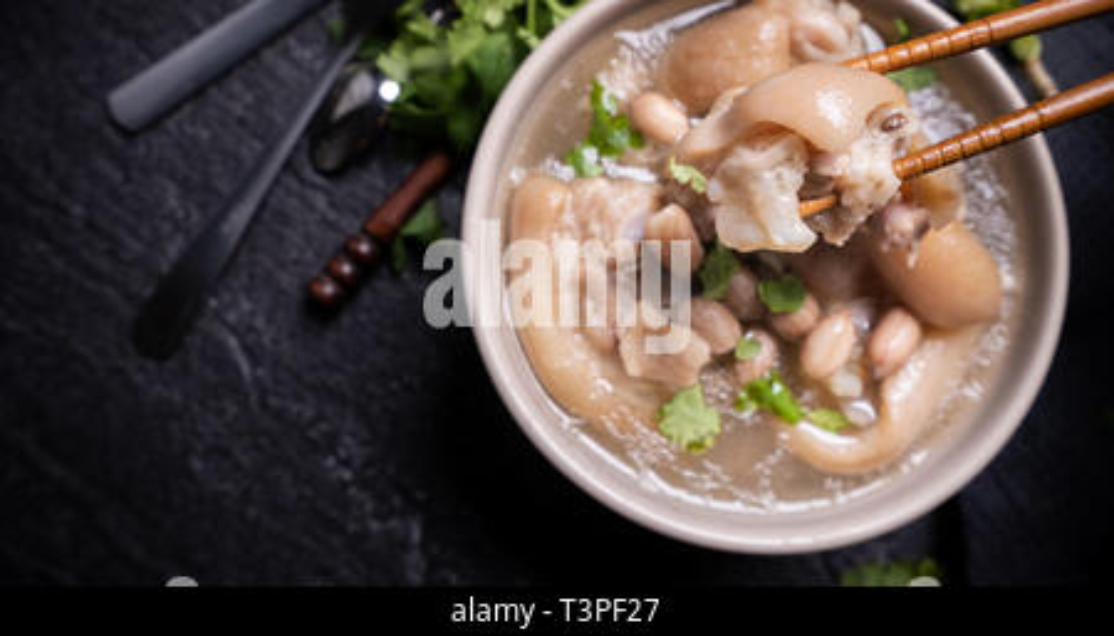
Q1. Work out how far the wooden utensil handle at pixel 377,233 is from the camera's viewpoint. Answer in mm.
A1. ~393 mm

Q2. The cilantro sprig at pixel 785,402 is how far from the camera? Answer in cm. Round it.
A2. ~35 cm

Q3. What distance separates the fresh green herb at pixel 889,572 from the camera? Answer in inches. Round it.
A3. ~16 in

